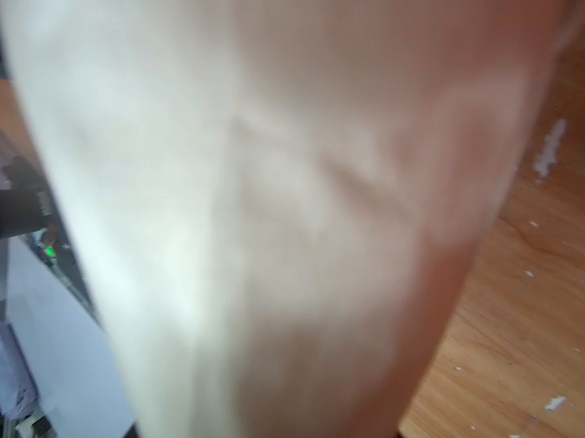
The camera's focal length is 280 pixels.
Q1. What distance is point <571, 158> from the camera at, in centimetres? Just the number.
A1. 16.1

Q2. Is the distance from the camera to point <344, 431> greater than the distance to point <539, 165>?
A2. nope

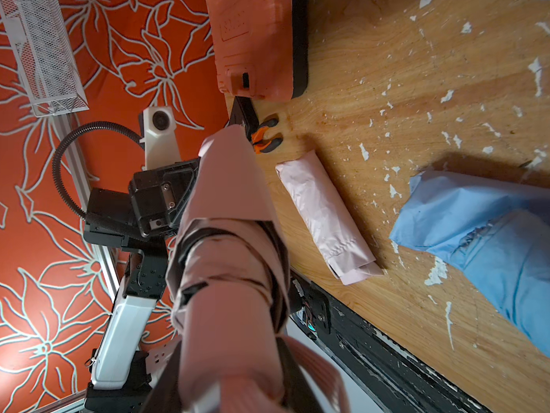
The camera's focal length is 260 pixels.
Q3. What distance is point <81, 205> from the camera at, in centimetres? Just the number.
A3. 62.3

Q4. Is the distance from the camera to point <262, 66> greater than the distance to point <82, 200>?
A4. nope

